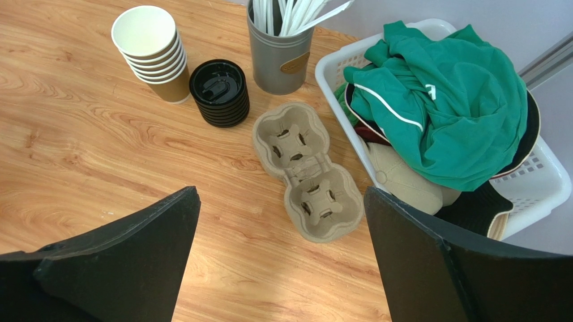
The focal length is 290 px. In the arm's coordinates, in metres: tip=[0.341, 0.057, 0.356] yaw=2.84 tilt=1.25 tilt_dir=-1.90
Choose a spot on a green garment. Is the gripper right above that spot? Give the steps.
Green garment: at (440, 94)
Spot straight below the gripper: (272, 246)
Gap right in the image ≈ 0.203 m
Gap up in the image ≈ 0.163 m
Image right, in the arm's axes = (cos(yaw), sin(yaw)) = (cos(2.84), sin(2.84)) = (-0.955, 0.297)
Image up, in the arm's axes = (-sin(yaw), cos(yaw)) = (-0.297, -0.955)
Move = gap right × image right + gap up × image up = 0.203 × (-0.955, 0.297) + 0.163 × (-0.297, -0.955) = (-0.242, -0.095) m
Goal = tip + move = (0.341, 0.057) + (-0.242, -0.095) = (0.099, -0.038) m
Distance to move = √((-0.242)² + (-0.095)²) = 0.260 m
Lined up (within 0.02 m)? 0.260 ≥ 0.02, so no
